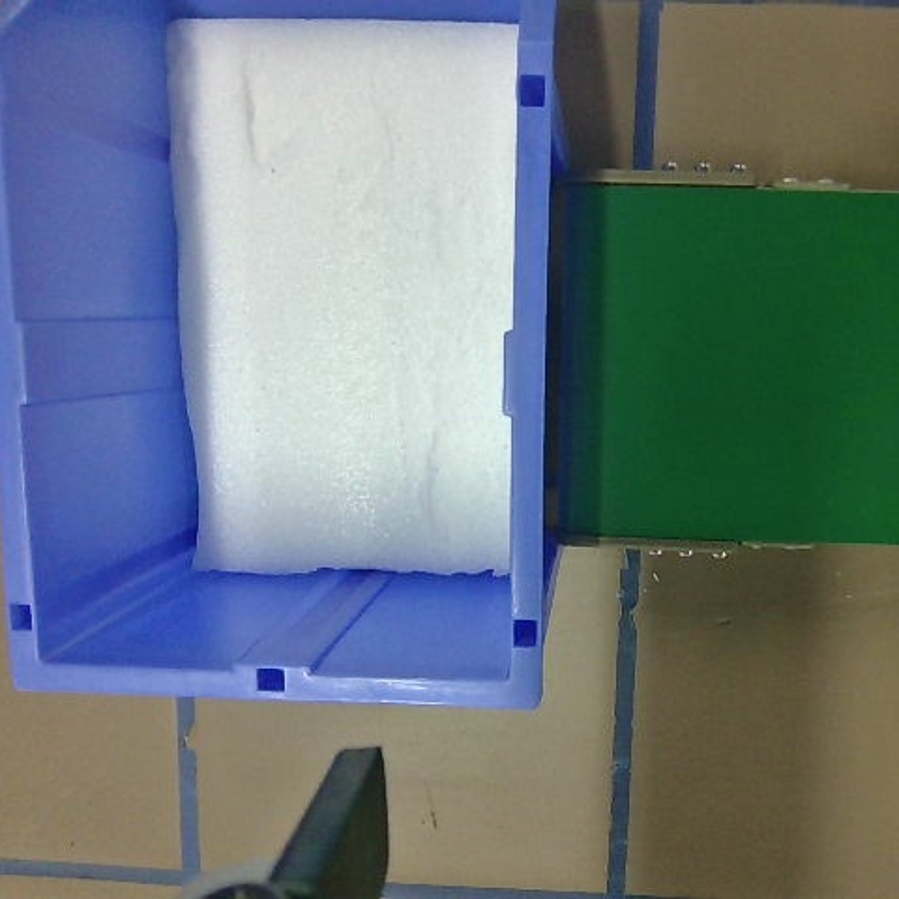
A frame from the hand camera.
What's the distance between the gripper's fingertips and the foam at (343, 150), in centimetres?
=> 32.6 centimetres
